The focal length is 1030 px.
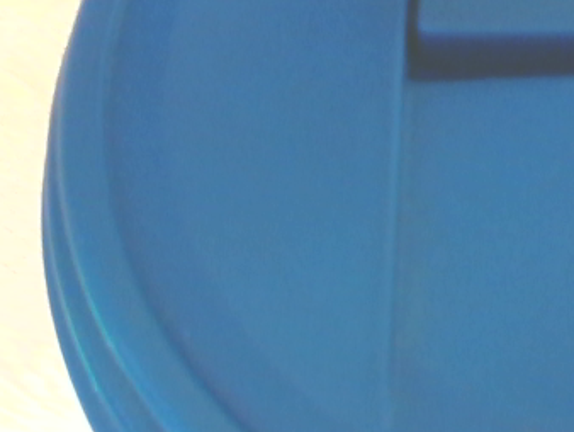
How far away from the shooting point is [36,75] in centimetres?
34.8

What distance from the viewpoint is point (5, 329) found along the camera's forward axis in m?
0.398

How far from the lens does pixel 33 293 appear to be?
392 millimetres

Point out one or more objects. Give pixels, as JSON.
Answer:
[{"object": "blue lid", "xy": [498, 308]}]

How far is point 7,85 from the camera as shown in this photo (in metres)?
0.348

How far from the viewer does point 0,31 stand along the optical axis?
33.8 centimetres
